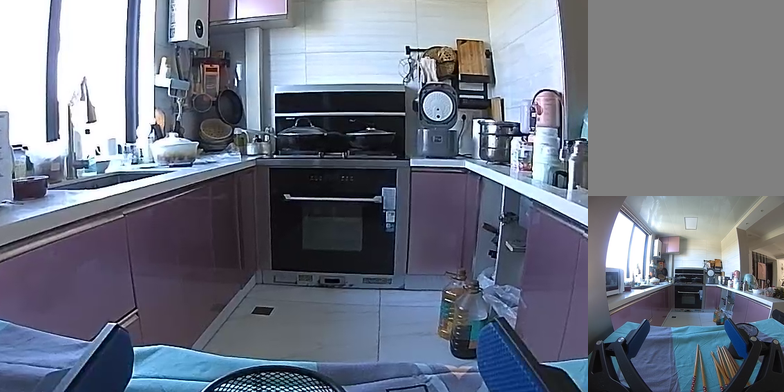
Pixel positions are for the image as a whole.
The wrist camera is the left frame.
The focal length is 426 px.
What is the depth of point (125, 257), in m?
1.20
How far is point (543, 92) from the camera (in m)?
1.56
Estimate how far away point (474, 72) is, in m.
2.61
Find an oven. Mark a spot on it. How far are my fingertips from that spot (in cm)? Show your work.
Where the fingertips would meet: at (307, 326), depth ≈ 12.9 cm
Oven: at (335, 222), depth ≈ 248.8 cm
Forward = object depth - fingertip depth = 248.8 - 12.9 = 235.9 cm
Right of the fingertips ≈ 18.6 cm
Down from the fingertips ≈ 3.8 cm
Distance = sqrt(forward^2 + right^2 + down^2) = sqrt(235.9^2 + 18.6^2 + 3.8^2) = 236.7 cm
